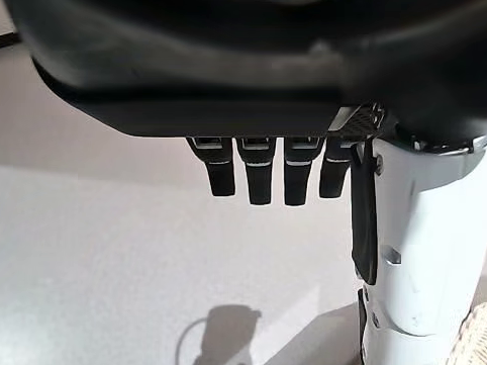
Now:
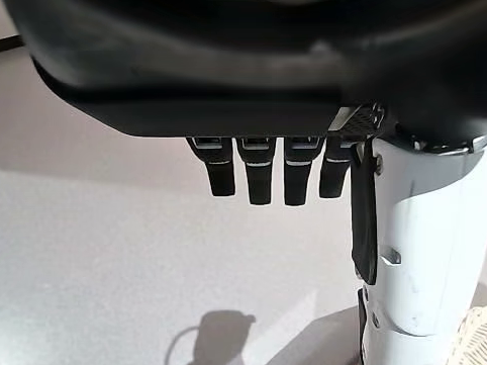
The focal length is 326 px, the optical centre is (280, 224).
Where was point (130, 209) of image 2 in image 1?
[132, 204]
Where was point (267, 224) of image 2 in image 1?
[268, 223]
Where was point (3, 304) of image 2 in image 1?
[5, 300]
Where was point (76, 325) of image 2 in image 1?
[78, 320]
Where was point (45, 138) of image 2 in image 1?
[46, 132]
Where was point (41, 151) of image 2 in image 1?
[42, 145]
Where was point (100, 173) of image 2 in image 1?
[101, 167]
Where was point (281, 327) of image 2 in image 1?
[284, 322]
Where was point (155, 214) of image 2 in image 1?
[156, 209]
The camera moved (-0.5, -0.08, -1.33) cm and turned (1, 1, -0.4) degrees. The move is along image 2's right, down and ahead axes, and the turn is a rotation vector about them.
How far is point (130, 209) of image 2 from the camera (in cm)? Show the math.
Same point in image 1: (132, 204)
Lens distortion: small
With the camera's turn undone = (132, 204) rotated by (-1, -1, 0.4) degrees = (125, 209)
Parallax in x = 125 - 130 = -5 px, too small to triangulate
Depth by eye: about 71.6 cm
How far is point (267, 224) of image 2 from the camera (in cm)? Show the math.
Same point in image 1: (268, 223)
Lens distortion: small
With the camera's turn undone = (268, 223) rotated by (-1, -1, 0.4) degrees = (262, 229)
Parallax in x = 262 - 267 = -5 px, too small to triangulate
Depth by eye: about 77.0 cm
